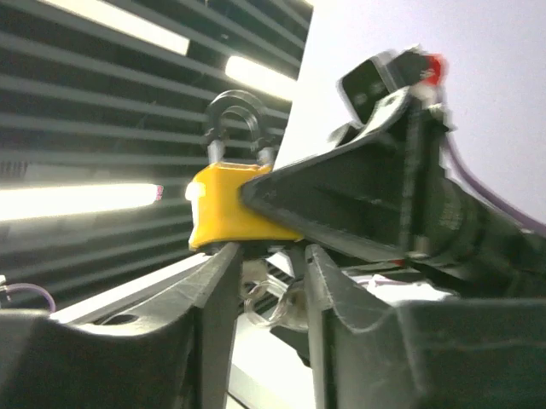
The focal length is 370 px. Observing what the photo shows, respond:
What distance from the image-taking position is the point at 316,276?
10.3 cm

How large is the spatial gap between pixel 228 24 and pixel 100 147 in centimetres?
123.0

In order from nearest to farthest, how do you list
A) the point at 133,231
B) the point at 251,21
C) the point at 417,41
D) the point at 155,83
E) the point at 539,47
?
the point at 539,47 → the point at 417,41 → the point at 155,83 → the point at 251,21 → the point at 133,231

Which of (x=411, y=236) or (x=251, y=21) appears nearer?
(x=411, y=236)

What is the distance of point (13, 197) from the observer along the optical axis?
204.9 centimetres

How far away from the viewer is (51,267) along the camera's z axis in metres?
2.542

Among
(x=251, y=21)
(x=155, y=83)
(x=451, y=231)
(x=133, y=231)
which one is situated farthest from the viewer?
(x=133, y=231)

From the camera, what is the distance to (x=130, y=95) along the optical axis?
97.91 inches

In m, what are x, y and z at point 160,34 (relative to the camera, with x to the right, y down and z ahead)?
(-0.696, -1.060, 2.320)

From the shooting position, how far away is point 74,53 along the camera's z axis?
210.6 cm

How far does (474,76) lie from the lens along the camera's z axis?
0.693 metres

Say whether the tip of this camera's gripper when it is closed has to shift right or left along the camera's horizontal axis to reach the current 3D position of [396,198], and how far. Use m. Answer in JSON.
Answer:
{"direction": "right", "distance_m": 0.062}

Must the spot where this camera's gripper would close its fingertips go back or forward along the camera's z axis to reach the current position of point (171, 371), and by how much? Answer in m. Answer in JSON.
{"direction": "back", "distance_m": 0.089}

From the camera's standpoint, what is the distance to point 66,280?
2665mm

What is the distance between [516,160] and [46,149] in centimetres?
243.8

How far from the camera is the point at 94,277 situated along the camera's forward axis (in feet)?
9.275

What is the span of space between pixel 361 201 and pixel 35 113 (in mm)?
2462

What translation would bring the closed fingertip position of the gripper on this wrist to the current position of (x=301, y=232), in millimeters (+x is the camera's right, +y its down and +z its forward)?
(12, -5, 19)

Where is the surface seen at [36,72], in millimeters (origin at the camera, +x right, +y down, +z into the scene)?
(-1275, -716, 2033)

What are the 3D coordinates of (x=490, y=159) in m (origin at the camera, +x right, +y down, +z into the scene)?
(0.427, -0.088, 0.702)

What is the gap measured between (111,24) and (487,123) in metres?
2.095

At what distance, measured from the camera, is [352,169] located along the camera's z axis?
0.614ft

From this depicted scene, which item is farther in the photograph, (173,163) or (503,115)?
(173,163)

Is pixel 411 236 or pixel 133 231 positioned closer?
pixel 411 236

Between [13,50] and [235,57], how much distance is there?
139.0 centimetres

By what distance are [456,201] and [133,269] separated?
124.47 inches

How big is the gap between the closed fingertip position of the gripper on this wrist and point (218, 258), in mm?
35
